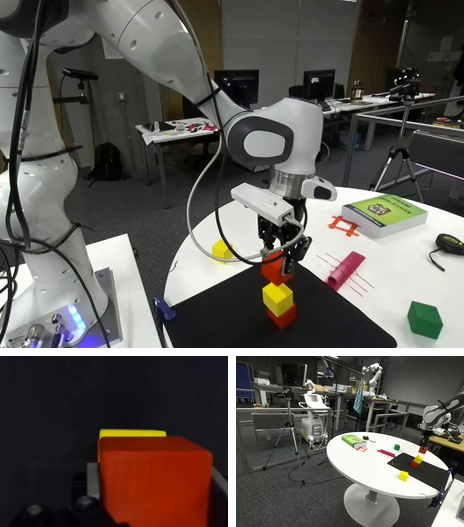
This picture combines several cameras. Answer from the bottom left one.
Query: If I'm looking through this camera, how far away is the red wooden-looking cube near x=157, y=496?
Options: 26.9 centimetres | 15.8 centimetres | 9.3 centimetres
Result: 15.8 centimetres
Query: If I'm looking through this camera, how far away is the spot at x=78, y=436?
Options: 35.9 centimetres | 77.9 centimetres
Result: 35.9 centimetres
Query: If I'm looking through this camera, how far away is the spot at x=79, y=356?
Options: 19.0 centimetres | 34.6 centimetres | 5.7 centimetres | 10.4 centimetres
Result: 34.6 centimetres
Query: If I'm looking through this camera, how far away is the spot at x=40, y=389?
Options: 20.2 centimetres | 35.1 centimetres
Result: 35.1 centimetres
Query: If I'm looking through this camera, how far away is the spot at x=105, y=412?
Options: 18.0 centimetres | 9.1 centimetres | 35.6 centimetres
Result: 35.6 centimetres
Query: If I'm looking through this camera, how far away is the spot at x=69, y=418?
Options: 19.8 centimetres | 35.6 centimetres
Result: 35.6 centimetres
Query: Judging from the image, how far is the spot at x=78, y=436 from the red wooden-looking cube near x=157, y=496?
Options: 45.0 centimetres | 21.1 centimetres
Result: 21.1 centimetres
